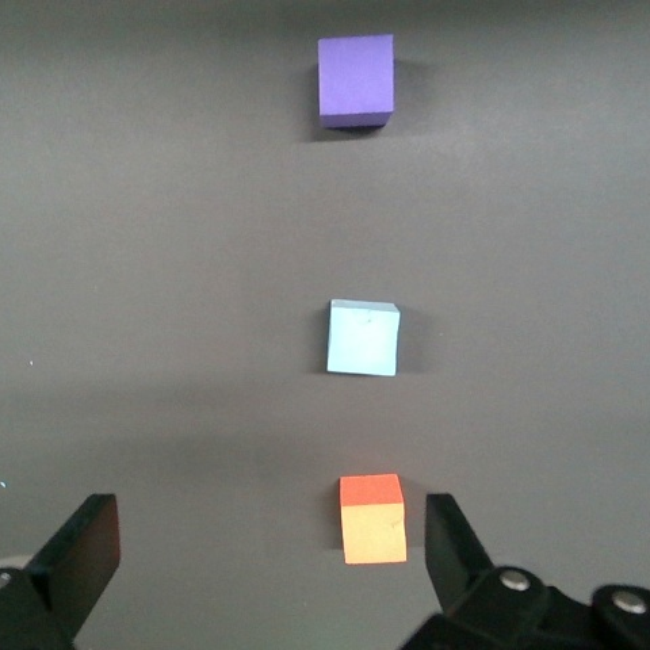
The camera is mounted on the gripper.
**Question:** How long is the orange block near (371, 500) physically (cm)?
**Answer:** 8.5

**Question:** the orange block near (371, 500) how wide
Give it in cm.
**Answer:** 6.0

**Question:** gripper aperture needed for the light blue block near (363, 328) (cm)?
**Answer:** 6.2

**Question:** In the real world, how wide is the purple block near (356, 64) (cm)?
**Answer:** 6.0

